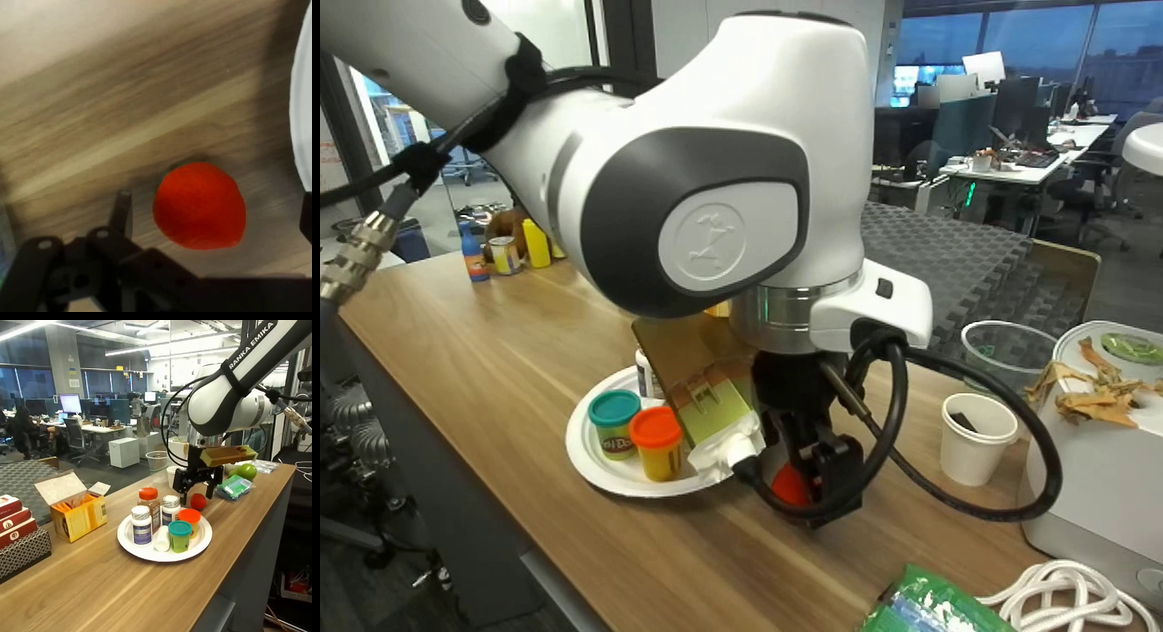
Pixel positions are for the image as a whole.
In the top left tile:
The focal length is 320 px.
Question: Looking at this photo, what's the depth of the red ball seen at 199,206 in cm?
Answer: 14.3 cm

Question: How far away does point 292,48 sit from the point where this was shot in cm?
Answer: 15.7 cm

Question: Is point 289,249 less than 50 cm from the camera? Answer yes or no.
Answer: Yes

